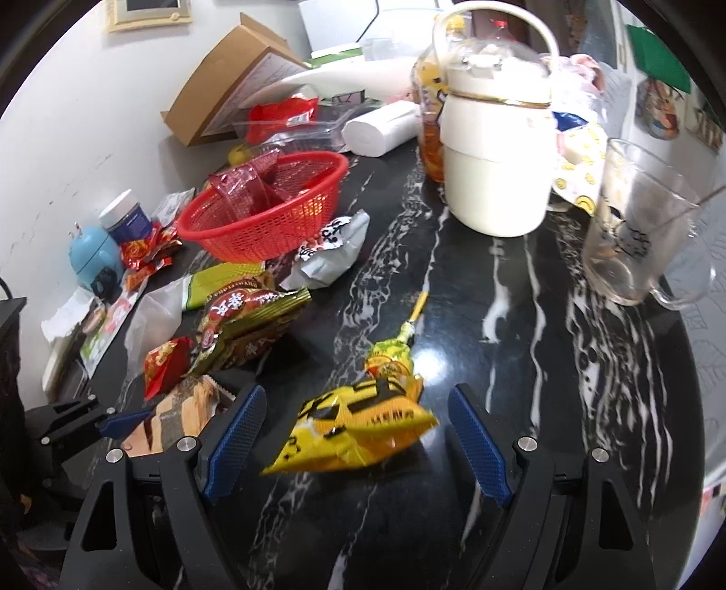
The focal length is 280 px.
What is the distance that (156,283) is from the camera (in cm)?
28.6

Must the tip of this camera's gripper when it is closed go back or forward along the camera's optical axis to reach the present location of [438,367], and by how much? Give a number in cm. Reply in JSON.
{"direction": "forward", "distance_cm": 2.9}

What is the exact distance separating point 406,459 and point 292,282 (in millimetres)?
153

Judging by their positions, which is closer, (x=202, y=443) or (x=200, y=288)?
(x=202, y=443)

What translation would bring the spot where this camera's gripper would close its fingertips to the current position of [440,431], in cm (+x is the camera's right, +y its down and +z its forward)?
(4.4, 2.8, 0.6)

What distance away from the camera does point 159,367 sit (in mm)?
148

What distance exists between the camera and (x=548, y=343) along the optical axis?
14.9cm

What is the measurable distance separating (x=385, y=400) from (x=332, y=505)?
72 millimetres

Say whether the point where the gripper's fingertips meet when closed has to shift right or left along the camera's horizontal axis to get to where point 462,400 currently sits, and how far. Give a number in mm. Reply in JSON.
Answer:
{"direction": "right", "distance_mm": 40}

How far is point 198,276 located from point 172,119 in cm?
36.1

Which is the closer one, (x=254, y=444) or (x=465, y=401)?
(x=465, y=401)

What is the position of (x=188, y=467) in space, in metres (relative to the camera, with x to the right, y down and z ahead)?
(-0.049, 0.045, 0.061)

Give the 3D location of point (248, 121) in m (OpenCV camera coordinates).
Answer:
(-0.182, -0.315, 0.363)

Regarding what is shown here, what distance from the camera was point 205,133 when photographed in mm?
380

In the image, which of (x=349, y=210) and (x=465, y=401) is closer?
(x=465, y=401)

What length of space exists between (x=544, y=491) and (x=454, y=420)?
0.193 ft

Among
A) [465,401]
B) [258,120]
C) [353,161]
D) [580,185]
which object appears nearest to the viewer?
[465,401]

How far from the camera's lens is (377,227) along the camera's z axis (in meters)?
0.253

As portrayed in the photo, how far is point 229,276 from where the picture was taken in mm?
243

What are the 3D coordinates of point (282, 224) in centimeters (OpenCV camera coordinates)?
(-5.7, -6.5, 19.9)

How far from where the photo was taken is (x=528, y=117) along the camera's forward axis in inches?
4.84

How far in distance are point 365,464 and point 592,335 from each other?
171 millimetres

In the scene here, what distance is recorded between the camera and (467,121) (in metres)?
0.149

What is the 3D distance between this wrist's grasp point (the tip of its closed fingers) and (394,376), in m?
0.018

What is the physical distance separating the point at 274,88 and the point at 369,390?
20.43 inches

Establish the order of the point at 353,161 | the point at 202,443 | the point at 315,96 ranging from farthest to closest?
the point at 315,96, the point at 353,161, the point at 202,443

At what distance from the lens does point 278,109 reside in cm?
40.8
